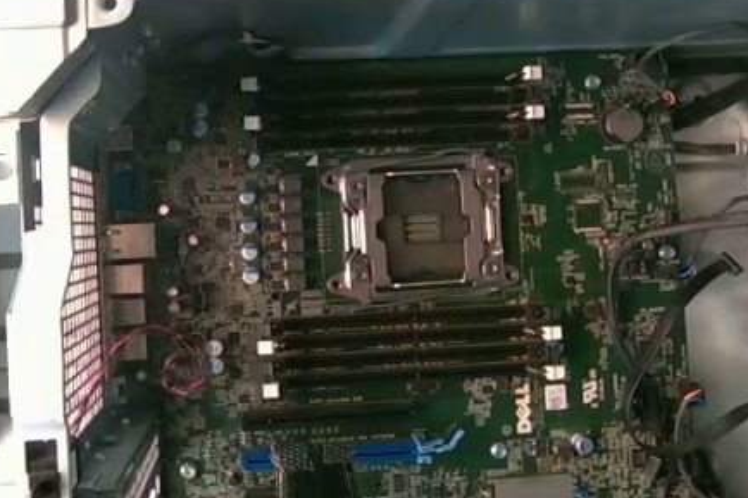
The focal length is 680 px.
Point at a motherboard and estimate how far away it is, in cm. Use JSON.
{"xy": [385, 240], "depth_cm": 35.9}
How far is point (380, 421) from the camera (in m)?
0.358
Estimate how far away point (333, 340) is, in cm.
35.7
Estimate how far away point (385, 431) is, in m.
0.359
